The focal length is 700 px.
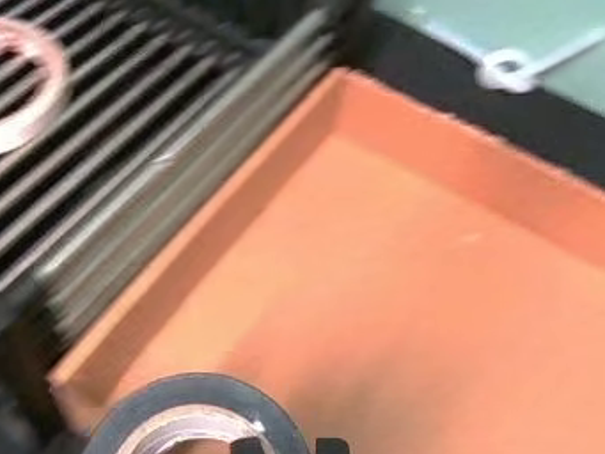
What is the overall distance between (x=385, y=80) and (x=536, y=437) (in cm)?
21.2

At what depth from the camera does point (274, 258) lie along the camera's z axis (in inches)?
12.48

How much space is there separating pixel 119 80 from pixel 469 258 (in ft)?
0.659

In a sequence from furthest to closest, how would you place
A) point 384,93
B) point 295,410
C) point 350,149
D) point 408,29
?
point 408,29
point 350,149
point 384,93
point 295,410

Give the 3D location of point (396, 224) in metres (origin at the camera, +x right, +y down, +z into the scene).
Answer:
(0.044, -0.001, 0.336)

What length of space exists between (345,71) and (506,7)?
115 millimetres

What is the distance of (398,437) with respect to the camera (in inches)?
10.65

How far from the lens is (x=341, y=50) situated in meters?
0.337

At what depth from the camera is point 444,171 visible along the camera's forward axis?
1.136ft

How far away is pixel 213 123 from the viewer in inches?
10.27

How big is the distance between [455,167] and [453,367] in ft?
0.331

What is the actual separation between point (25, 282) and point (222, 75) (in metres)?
0.206

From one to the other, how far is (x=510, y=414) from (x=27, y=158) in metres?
0.246

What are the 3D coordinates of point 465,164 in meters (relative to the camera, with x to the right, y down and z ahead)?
(0.077, -0.030, 0.337)

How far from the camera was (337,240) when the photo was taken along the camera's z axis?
0.326m

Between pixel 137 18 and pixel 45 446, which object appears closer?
pixel 45 446

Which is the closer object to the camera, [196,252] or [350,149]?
[196,252]

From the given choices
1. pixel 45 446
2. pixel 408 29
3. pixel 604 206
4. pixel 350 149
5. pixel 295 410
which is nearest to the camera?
pixel 45 446

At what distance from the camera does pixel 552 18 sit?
38.1 centimetres

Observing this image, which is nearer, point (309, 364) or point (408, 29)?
point (309, 364)

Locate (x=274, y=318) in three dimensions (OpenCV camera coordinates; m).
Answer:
(-0.012, 0.039, 0.298)

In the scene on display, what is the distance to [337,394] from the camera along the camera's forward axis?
27.9 cm

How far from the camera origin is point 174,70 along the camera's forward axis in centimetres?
38.3
